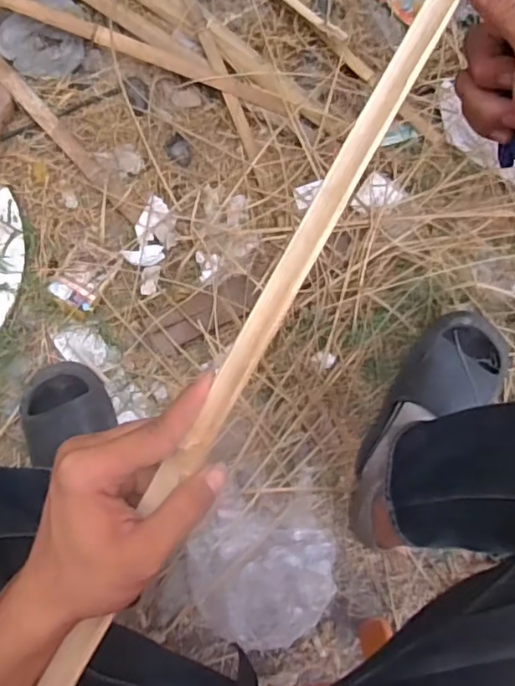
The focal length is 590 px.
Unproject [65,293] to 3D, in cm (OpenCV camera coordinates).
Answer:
(-26.8, -7.0, 79.8)

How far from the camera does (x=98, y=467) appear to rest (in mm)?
306

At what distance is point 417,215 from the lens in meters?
0.854

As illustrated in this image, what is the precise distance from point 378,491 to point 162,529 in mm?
468

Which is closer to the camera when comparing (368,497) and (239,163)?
(368,497)

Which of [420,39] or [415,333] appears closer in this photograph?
[420,39]

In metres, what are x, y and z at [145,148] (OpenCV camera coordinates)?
(-0.165, -0.284, 0.836)

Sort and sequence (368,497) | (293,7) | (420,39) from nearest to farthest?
(420,39) → (368,497) → (293,7)

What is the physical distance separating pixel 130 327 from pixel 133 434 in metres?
0.497

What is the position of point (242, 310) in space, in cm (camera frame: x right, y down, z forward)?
(-2.3, -4.7, 80.9)

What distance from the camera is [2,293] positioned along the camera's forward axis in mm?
790

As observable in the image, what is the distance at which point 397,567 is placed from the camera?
822 mm

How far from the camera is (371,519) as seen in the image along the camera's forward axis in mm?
752

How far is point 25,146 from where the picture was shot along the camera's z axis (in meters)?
0.814

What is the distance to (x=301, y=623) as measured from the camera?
0.747 m

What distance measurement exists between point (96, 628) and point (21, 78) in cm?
75.7

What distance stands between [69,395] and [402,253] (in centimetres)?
49.7

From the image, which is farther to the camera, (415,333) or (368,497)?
(415,333)

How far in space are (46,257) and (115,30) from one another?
34.6cm

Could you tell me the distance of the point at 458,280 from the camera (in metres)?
0.829

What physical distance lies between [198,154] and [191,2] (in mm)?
217

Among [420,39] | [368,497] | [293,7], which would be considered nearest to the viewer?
[420,39]

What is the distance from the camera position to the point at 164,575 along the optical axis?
0.790 m
